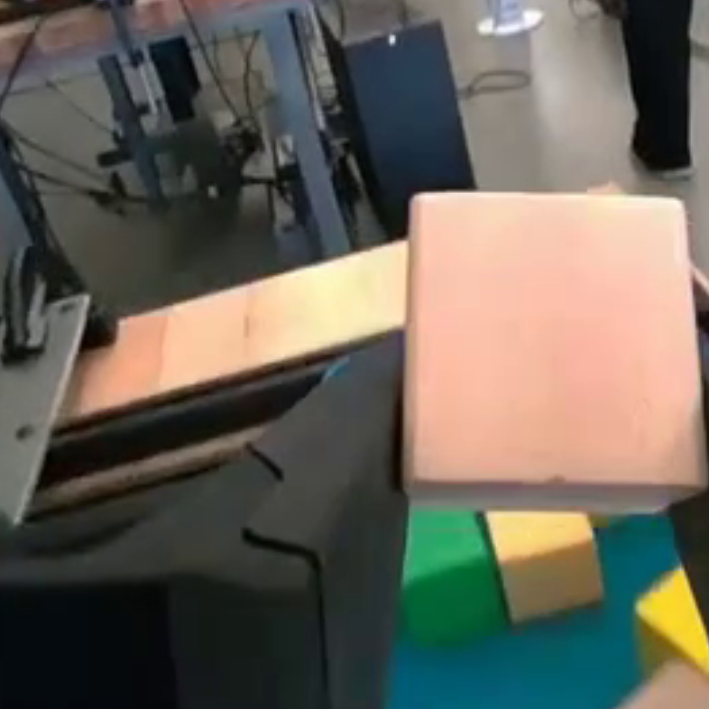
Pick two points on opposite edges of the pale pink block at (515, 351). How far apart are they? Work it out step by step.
True size ≈ 3.0 cm
Endpoints: (407, 351), (696, 351)
Apparent size = 696 − 407 = 289 px
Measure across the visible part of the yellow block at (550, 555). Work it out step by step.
True size ≈ 2.9 cm
Endpoints: (498, 569), (593, 545)
Apparent size = √((593 − 498)² + (569 − 545)²) = 98 px
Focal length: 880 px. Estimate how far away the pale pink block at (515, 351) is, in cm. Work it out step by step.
Distance = focal length × true size / apparent size = 880 × 3.0 / 289 = 9.1 cm
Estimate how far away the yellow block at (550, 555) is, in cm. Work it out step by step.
Distance = focal length × true size / apparent size = 880 × 2.9 / 98 = 26.0 cm
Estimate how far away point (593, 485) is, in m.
0.086
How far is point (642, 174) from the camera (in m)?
2.351
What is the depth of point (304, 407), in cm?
8.4
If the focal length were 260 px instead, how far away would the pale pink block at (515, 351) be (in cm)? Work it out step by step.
Distance = focal length × true size / apparent size = 260 × 3.0 / 289 = 2.7 cm
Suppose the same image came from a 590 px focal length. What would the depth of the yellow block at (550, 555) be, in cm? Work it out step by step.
Distance = focal length × true size / apparent size = 590 × 2.9 / 98 = 17.5 cm
